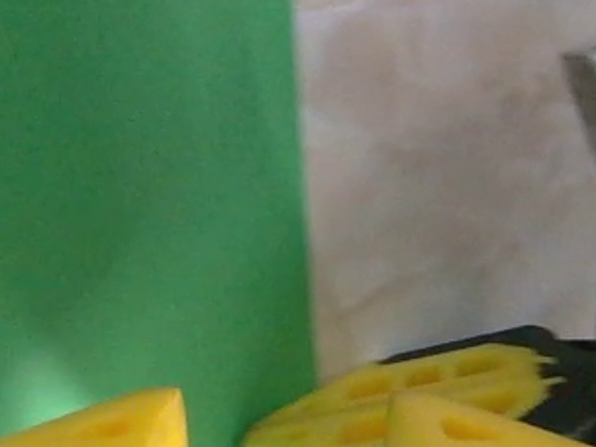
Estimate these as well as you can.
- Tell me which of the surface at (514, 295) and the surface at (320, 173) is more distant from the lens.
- The surface at (514, 295).
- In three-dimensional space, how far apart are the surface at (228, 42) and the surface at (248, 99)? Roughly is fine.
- 12 mm.
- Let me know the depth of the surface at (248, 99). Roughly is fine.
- 154 mm.
